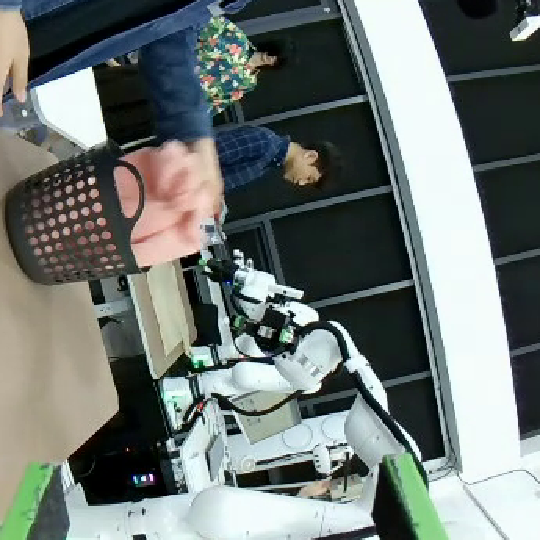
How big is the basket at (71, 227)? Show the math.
Actual size ≈ 20.2 cm
Edges: (66, 160), (88, 278)
Size in the image = √((88 − 66)² + (278 − 160)²) = 120 px
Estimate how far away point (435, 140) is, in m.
4.426
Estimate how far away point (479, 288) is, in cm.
452.7
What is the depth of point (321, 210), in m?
4.899
